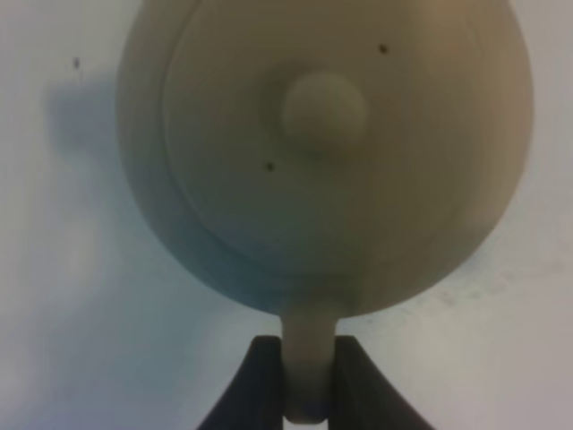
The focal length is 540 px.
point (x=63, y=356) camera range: 245 millimetres
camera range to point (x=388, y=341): 225 millimetres
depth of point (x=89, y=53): 219 millimetres
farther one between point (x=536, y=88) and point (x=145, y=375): point (x=145, y=375)
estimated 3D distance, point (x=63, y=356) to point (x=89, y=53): 132 millimetres
